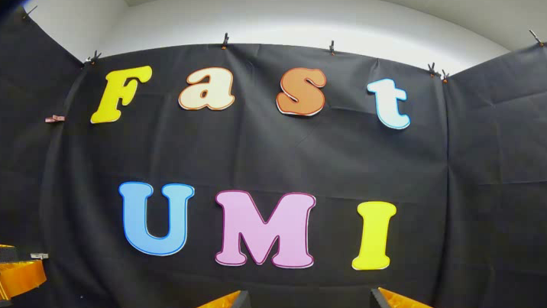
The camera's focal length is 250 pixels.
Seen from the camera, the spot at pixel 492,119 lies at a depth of 77.9 cm.
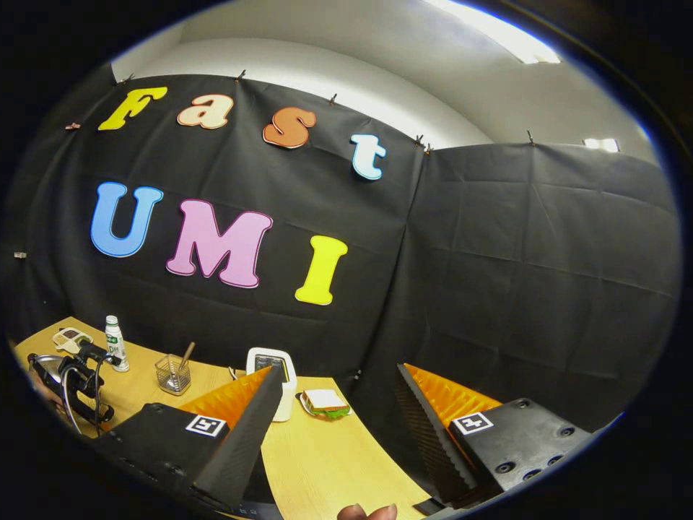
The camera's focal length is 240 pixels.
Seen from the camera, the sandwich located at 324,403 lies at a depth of 51.9 cm.
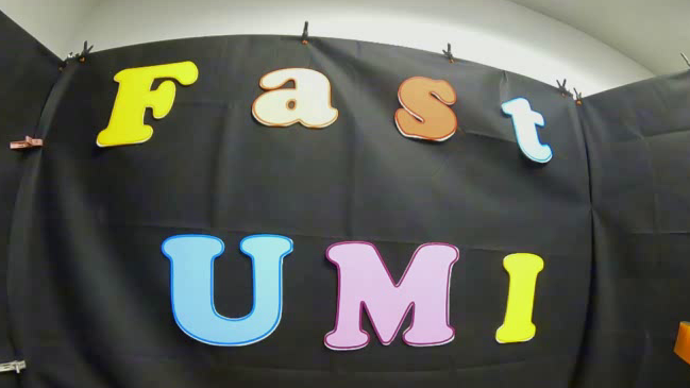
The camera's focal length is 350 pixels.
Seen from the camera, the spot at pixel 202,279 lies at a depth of 74.9 cm.
